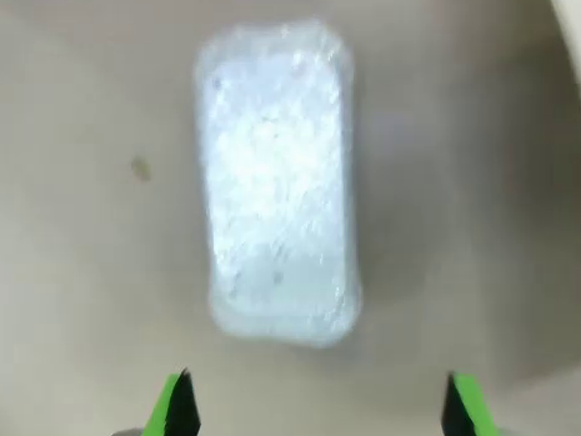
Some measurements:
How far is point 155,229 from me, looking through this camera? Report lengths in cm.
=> 29.6 centimetres
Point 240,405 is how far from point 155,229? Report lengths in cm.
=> 14.4 centimetres
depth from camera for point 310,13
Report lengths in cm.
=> 25.7 centimetres
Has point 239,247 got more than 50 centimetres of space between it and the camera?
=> no
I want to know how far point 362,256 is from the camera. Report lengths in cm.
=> 28.3 centimetres
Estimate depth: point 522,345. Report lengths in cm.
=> 28.1 centimetres
